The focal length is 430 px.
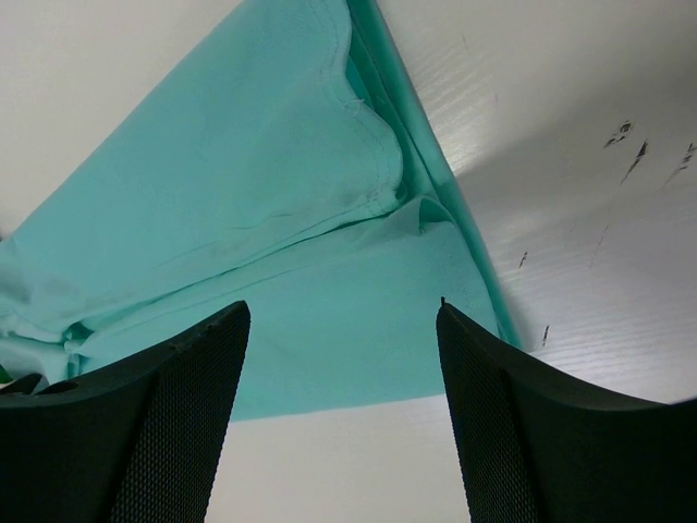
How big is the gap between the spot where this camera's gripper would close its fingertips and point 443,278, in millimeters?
72

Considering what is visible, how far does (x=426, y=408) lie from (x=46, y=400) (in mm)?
199

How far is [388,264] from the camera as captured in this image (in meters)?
0.22

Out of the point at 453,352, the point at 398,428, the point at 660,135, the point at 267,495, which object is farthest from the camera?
the point at 267,495

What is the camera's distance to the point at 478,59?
17.1 cm

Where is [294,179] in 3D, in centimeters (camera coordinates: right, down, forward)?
(-3.4, -4.2, 22.9)

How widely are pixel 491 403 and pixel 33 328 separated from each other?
0.48 m

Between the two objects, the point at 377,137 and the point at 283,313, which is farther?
the point at 283,313

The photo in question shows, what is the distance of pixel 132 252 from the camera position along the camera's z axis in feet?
1.04

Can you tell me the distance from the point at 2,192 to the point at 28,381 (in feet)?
0.66

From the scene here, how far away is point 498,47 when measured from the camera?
0.544 feet

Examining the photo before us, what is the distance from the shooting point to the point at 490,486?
3.51 inches

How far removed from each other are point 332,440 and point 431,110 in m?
0.21

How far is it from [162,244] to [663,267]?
28.8 cm

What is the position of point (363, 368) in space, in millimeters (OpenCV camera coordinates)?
(3, 64, 248)

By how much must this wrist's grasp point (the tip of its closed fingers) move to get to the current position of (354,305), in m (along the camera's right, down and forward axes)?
(0.004, 0.007, 0.088)

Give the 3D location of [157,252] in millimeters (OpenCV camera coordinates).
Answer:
(-143, -4, 302)

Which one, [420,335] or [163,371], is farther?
[420,335]

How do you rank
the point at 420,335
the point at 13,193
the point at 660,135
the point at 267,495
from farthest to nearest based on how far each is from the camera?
1. the point at 13,193
2. the point at 267,495
3. the point at 420,335
4. the point at 660,135

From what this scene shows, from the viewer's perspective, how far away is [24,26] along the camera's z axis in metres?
0.31

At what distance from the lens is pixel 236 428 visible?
329 mm

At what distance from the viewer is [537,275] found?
0.18m

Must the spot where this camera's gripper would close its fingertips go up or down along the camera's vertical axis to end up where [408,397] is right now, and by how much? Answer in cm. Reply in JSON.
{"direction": "down", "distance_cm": 5.8}

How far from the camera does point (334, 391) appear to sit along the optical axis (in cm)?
26.5

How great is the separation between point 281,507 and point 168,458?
11.34 inches

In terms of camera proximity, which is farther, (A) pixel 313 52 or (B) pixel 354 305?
(B) pixel 354 305

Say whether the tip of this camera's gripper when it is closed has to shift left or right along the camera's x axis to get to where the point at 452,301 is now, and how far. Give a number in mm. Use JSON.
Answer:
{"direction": "right", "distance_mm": 51}
